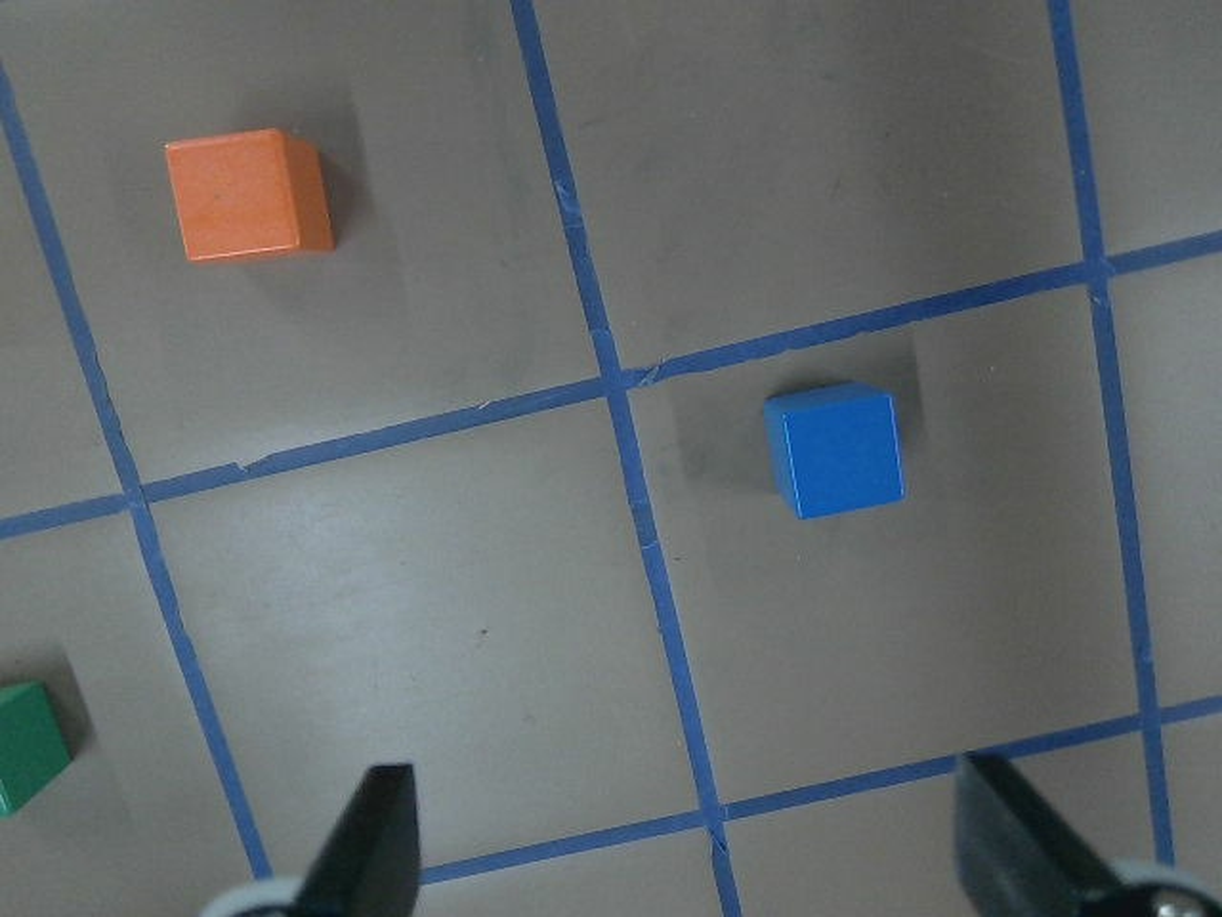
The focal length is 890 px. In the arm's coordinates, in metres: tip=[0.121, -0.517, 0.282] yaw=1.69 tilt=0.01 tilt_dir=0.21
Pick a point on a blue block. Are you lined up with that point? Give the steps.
Blue block: at (833, 438)
Going straight down, the gripper lands at: (639, 502)
Error right in the image ≈ 0.084 m
Error up in the image ≈ 0.035 m
Image right, in the arm's axes = (cos(yaw), sin(yaw)) = (cos(1.69), sin(1.69)) = (-0.119, 0.993)
Image up, in the arm's axes = (-sin(yaw), cos(yaw)) = (-0.993, -0.119)
Move = error right × image right + error up × image up = 0.084 × (-0.119, 0.993) + 0.035 × (-0.993, -0.119) = (-0.045, 0.079) m
Target = tip + move = (0.121, -0.517) + (-0.045, 0.079) = (0.076, -0.438) m
Length of the move = √((-0.045)² + 0.079²) = 0.091 m
Lined up (within 0.02 m)? 0.091 ≥ 0.02, so no
